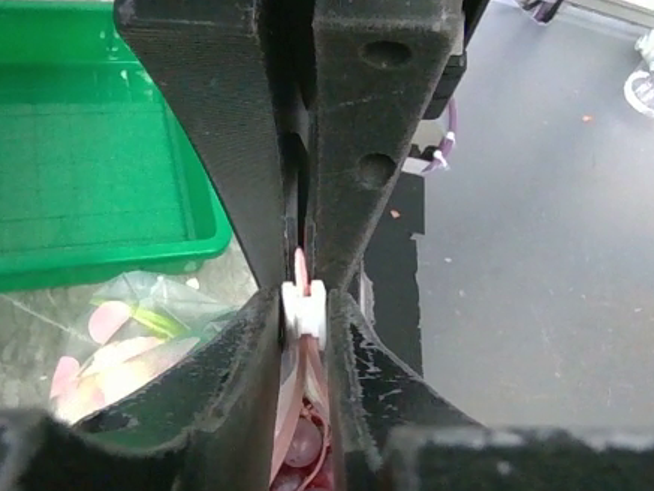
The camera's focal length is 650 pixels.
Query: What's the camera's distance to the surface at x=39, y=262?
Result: 41.8 cm.
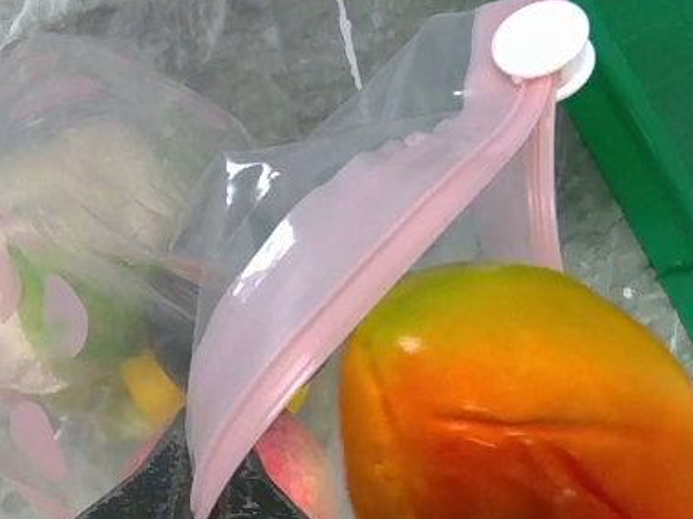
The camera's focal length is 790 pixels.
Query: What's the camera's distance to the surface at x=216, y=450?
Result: 10.9 cm.
